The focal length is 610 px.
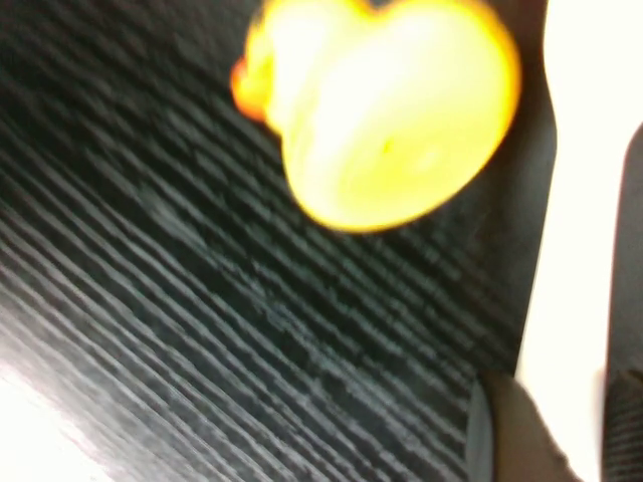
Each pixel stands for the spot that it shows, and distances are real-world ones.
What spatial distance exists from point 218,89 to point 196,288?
5.0 centimetres

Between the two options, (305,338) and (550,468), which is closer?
(550,468)

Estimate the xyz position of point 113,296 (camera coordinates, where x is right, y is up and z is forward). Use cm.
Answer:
(-5.3, -1.1, 15.7)

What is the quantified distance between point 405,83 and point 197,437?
4.10 inches

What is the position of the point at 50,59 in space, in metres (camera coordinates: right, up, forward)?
(-0.065, 0.047, 0.149)

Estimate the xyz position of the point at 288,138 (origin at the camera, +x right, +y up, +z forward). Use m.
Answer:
(-0.006, 0.024, 0.126)

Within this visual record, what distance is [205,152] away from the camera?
0.498 feet

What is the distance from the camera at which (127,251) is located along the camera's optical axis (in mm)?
155

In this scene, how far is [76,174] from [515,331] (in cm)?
11.8

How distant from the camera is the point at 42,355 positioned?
159 millimetres

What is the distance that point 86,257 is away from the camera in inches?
6.12

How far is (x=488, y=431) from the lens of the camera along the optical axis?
0.312 ft

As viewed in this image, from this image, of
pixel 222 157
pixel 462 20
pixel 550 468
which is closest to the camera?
pixel 550 468

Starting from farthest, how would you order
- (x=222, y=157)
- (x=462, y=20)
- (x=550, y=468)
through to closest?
(x=222, y=157) > (x=462, y=20) > (x=550, y=468)

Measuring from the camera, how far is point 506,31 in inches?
5.76

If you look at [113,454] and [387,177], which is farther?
[113,454]

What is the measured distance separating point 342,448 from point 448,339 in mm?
40

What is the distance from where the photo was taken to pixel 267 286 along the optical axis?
156 millimetres

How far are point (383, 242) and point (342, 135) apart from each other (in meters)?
0.043

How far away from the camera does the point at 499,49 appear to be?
0.125 metres

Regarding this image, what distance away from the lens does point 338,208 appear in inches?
5.05

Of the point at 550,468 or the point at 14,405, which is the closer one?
the point at 550,468

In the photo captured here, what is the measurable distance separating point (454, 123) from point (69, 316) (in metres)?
0.106
